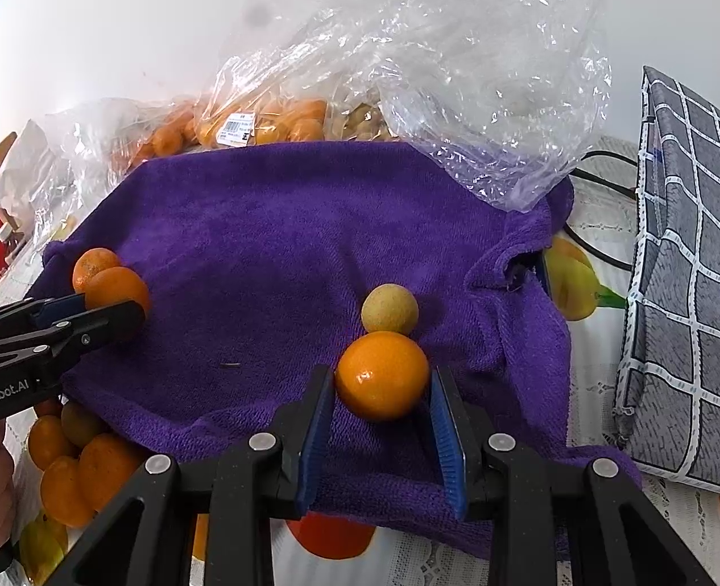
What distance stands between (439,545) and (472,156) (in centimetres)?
19.4

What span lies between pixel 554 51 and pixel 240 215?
23.5 cm

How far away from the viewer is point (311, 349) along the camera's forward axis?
6.15 inches

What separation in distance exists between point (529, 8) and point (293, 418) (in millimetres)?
225

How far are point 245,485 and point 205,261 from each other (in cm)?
17.7

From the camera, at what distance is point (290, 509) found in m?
0.065

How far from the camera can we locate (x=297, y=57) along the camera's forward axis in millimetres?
301

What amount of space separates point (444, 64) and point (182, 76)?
37.9cm

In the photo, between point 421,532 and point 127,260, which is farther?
point 127,260

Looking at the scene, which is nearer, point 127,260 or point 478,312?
point 478,312

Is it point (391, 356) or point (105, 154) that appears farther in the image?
point (105, 154)

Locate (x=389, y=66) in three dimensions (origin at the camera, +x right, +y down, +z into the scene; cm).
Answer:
(2.1, -17.9, 23.7)

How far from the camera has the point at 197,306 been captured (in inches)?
7.29

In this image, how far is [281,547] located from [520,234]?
6.34 inches

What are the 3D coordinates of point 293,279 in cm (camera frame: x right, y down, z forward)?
(-3.6, -0.7, 18.7)

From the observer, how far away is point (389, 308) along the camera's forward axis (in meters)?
0.144

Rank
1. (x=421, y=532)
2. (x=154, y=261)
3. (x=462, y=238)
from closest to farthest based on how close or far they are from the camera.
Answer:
(x=421, y=532), (x=462, y=238), (x=154, y=261)

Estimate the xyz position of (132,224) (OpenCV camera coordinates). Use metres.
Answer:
(-0.200, -0.058, 0.257)

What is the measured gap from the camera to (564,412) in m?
0.092

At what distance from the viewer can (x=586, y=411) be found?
123 mm

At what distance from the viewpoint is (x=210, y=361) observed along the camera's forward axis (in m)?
0.160

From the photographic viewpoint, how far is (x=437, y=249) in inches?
7.46

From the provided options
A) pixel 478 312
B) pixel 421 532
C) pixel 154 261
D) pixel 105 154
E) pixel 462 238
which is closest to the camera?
pixel 421 532
